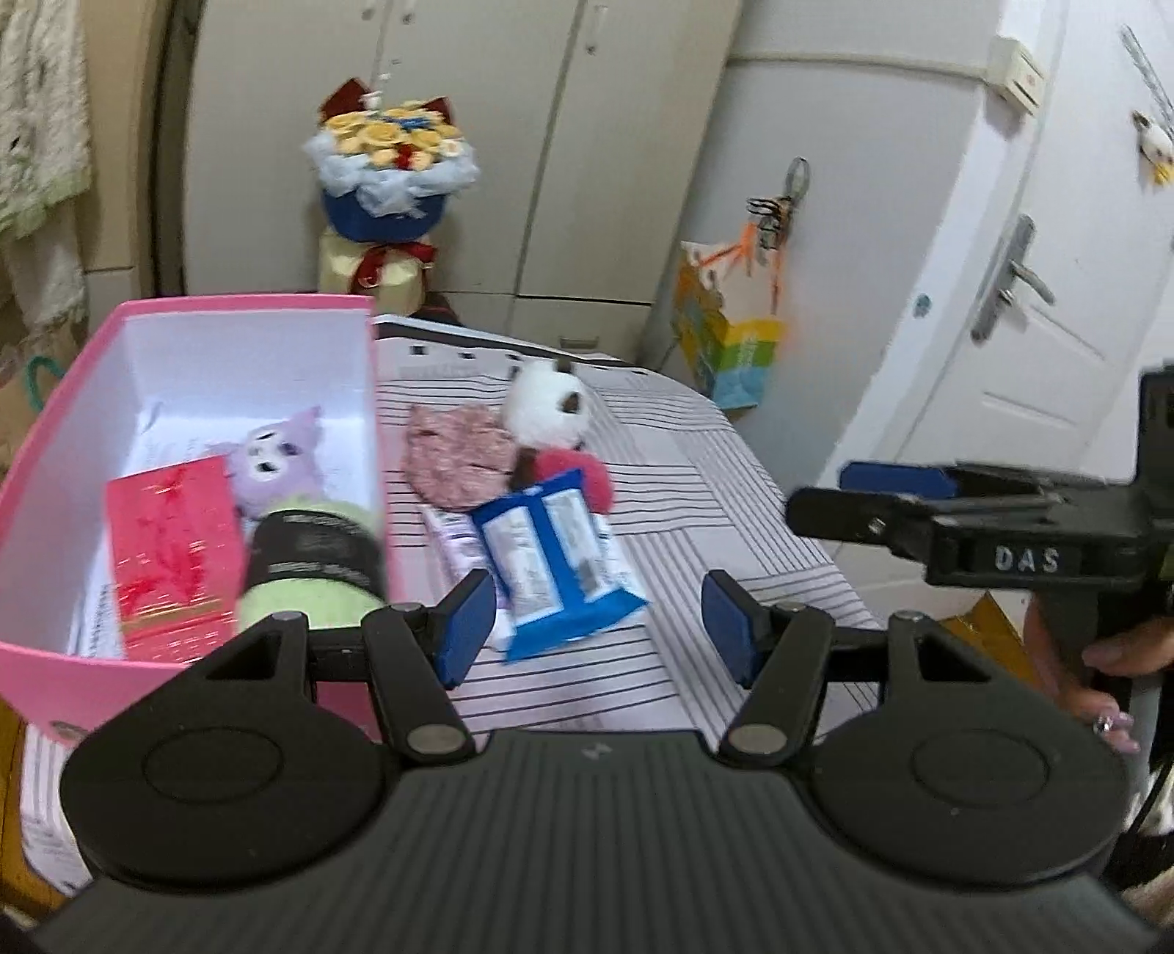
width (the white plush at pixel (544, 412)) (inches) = 2.5
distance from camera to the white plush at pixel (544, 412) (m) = 0.408
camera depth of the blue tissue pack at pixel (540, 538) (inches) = 13.2
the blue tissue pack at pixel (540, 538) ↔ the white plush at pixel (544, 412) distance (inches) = 4.4
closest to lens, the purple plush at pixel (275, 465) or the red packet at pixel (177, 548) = red packet
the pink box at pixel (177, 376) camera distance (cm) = 32.6
